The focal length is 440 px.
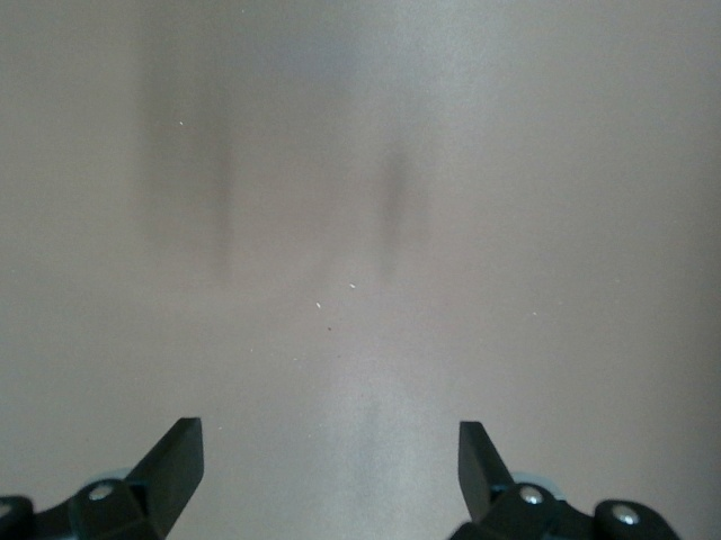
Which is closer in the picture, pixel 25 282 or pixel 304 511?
pixel 25 282

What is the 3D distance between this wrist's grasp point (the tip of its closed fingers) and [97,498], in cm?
8.1

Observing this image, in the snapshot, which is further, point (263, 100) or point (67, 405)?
point (67, 405)

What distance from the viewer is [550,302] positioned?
0.265m

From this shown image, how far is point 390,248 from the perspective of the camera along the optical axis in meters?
0.256

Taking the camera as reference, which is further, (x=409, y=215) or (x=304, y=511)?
(x=304, y=511)

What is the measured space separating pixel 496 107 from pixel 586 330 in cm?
14.6

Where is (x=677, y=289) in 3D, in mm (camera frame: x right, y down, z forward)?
(194, 11, 266)

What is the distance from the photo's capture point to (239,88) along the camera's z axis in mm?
239

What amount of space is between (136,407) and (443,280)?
0.662ft

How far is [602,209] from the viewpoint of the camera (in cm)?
25.7

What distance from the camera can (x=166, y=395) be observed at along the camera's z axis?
26.4cm

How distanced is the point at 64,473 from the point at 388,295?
0.751ft

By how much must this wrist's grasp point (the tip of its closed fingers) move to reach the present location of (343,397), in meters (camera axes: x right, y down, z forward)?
(-0.002, 0.018, 0.105)

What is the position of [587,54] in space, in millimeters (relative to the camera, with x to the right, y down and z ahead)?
(127, -123, 244)

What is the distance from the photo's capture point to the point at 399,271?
258 mm

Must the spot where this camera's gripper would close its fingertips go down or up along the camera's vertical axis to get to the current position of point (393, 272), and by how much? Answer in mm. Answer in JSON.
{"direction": "up", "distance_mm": 59}

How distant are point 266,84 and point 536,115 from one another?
0.504 feet

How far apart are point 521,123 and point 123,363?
0.898ft

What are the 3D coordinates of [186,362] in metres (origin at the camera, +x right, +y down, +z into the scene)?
(-0.107, 0.055, 0.262)

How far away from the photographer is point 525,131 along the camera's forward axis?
0.816 ft

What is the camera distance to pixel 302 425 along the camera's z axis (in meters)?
0.270

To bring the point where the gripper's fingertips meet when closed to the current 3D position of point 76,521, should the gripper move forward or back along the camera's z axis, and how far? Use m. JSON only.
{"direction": "back", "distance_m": 0.067}

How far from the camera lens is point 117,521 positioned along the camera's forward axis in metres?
0.096

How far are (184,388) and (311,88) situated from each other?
0.192 m
